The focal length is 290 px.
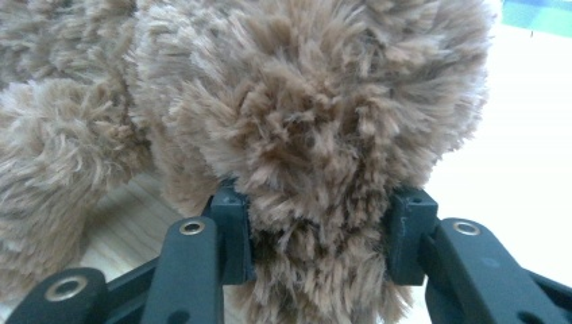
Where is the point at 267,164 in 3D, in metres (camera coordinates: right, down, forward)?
(-0.004, 0.001, 0.072)

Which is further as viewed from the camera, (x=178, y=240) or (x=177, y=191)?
(x=177, y=191)

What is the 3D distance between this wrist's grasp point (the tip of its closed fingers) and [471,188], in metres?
0.117

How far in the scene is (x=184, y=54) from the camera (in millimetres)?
80

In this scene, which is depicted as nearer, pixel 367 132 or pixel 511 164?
pixel 367 132

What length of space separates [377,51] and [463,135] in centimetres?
2.9

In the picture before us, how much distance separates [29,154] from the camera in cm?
9.6

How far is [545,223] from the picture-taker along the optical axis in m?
0.155

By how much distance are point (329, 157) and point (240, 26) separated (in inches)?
1.55

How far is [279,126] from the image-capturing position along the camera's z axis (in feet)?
0.233

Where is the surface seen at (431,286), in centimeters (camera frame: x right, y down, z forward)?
(3.5, 3.0, 7.0)

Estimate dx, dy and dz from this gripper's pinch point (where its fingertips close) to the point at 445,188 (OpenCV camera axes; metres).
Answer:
(0.085, 0.009, 0.059)

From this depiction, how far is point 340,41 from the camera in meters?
0.069

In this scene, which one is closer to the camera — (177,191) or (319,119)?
(319,119)

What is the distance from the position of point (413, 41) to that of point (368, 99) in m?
0.017

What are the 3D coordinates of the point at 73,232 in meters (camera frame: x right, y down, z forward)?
(-0.081, 0.027, 0.111)

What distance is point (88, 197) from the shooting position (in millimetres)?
107

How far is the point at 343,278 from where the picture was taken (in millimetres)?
74

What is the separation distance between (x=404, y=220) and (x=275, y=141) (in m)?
0.037

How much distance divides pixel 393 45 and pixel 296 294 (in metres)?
0.066

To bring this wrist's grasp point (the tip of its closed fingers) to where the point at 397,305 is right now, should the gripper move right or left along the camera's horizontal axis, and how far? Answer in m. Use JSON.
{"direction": "right", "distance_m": 0.021}

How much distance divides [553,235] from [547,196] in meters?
0.029

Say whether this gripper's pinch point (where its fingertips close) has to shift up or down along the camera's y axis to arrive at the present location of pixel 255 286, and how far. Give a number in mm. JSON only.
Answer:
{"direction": "down", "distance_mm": 27}

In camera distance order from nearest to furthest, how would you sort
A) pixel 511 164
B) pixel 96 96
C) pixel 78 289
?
pixel 78 289 → pixel 96 96 → pixel 511 164

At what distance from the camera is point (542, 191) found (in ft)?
0.564

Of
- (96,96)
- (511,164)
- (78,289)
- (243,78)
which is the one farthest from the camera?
(511,164)

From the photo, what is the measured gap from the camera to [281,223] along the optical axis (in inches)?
2.89
